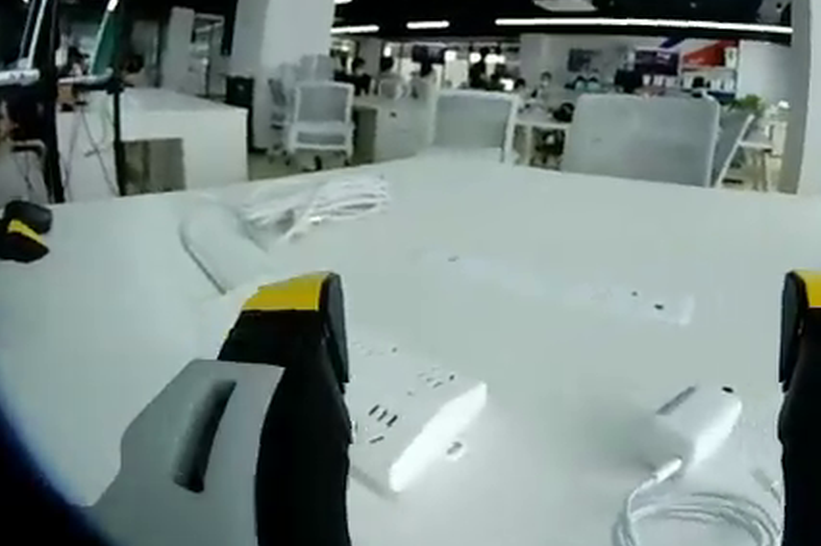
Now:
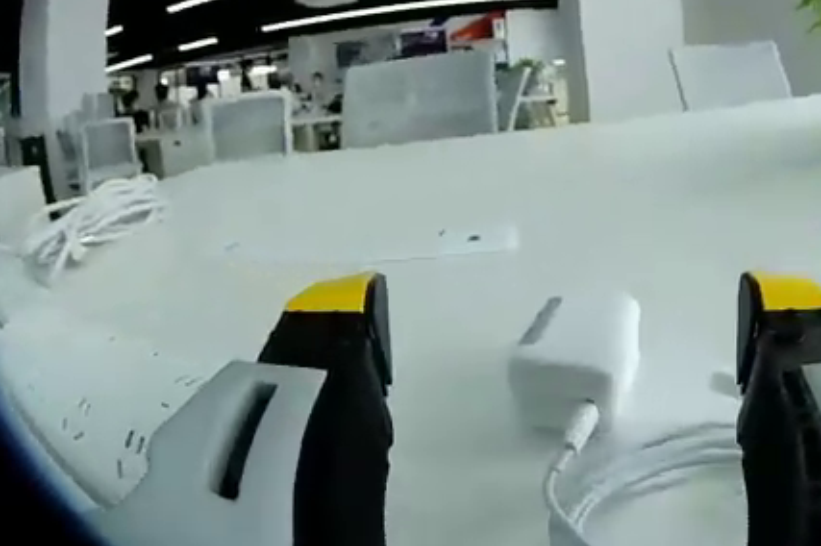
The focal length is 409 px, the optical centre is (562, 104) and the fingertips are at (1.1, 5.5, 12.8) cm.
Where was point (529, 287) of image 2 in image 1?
[682, 365]
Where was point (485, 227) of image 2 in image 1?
[671, 297]
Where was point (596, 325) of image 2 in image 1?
[706, 414]
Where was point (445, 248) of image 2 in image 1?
[632, 310]
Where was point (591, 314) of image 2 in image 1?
[708, 402]
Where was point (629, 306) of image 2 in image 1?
[734, 407]
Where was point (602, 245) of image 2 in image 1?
[753, 339]
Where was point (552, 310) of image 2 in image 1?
[687, 395]
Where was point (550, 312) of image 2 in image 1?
[686, 396]
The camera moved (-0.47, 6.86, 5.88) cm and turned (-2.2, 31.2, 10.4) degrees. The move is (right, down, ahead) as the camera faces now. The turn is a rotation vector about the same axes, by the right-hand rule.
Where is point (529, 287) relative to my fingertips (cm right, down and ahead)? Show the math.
Same point in image 1: (682, 365)
Lens distortion: too large to triangulate
Depth by eye ~ 22.8 cm
Right of the camera ~ -1.9 cm
Down from the camera ~ 11.0 cm
From the fingertips = (right, down, depth) - fingertips = (-1.9, 11.0, 22.8) - (1.1, 5.5, 12.8) = (-3.0, 5.5, 10.0) cm
Between the fingers? no
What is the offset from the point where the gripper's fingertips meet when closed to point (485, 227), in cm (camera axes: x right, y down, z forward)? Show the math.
Same point in image 1: (671, 297)
Lens distortion: too large to triangulate
Depth by eye ~ 33.3 cm
Right of the camera ~ -6.5 cm
Down from the camera ~ 10.5 cm
From the fingertips = (right, down, depth) - fingertips = (-6.5, 10.5, 33.3) - (1.1, 5.5, 12.8) = (-7.6, 5.0, 20.5) cm
Between the fingers? no
